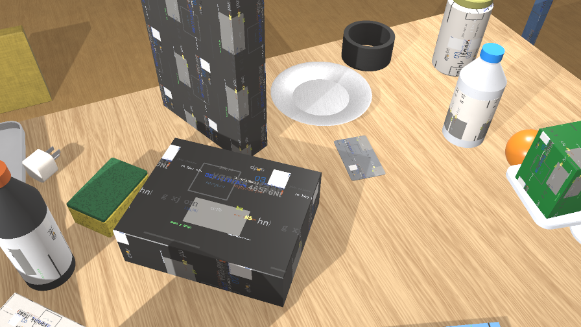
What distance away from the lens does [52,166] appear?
733 mm

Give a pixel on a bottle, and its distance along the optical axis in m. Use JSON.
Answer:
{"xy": [476, 98], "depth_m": 0.729}

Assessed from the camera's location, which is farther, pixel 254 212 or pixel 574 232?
pixel 574 232

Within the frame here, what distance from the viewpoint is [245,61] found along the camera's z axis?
647mm

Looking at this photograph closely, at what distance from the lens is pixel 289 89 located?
0.878 meters

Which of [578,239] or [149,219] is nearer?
[149,219]

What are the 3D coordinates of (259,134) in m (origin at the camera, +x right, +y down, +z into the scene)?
(-0.046, -0.043, 0.761)

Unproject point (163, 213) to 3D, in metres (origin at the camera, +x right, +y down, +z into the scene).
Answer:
(-0.154, 0.061, 0.617)

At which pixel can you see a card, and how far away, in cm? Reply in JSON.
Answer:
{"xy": [359, 157], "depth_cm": 77.8}

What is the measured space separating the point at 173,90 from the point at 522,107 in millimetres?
581

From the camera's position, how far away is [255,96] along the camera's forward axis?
0.702 metres

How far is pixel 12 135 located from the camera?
79.5 cm

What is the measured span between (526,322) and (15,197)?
58.5cm

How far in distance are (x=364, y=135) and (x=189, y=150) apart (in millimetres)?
283

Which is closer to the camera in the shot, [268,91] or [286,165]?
[286,165]

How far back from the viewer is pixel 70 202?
660mm

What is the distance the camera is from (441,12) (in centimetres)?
251.0

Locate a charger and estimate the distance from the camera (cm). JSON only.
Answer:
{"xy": [41, 164], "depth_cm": 71.6}

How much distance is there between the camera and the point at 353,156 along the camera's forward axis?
0.780m

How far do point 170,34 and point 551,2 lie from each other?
4.812 ft

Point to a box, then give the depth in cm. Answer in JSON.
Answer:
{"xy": [222, 220], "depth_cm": 61.2}
